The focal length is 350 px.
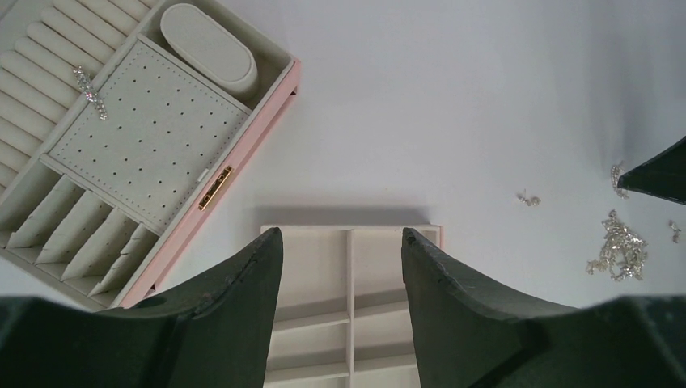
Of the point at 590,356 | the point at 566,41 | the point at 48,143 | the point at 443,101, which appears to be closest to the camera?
the point at 590,356

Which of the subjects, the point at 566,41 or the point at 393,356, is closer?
the point at 393,356

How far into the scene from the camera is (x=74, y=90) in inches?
9.70

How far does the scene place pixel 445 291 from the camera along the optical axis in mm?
84

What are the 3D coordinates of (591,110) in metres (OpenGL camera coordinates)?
(0.278, 0.096, -0.388)

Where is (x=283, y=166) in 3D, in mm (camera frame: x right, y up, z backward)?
(-59, 28, -336)

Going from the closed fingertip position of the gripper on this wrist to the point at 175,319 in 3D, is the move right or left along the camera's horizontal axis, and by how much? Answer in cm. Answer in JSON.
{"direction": "left", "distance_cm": 2.6}

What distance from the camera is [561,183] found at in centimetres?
38.0

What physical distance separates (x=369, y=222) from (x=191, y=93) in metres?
0.195

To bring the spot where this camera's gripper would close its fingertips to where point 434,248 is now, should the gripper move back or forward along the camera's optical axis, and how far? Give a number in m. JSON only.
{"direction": "back", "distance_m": 0.032}

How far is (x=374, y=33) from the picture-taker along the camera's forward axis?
1.155ft

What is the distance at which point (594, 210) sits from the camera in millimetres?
385

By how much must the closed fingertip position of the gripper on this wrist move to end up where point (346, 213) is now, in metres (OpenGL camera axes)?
(0.003, 0.000, -0.194)

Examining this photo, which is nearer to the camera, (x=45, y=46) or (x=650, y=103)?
(x=45, y=46)

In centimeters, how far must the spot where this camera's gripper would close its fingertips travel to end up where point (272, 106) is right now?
15.9

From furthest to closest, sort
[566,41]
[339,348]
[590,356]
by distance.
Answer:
[566,41], [339,348], [590,356]

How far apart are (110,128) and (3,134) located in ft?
0.228

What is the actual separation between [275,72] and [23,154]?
0.186 m

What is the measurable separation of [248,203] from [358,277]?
0.129m

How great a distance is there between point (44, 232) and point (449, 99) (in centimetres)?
36.5

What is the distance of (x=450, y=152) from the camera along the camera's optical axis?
361mm

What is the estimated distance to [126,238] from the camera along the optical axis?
0.815 ft

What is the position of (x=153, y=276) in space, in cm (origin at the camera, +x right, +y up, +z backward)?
(-14.1, -5.9, -25.5)

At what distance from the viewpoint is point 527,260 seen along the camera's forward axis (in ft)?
1.219

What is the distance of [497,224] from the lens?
36.7 cm

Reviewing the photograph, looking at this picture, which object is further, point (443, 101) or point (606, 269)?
point (606, 269)

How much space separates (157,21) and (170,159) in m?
0.103
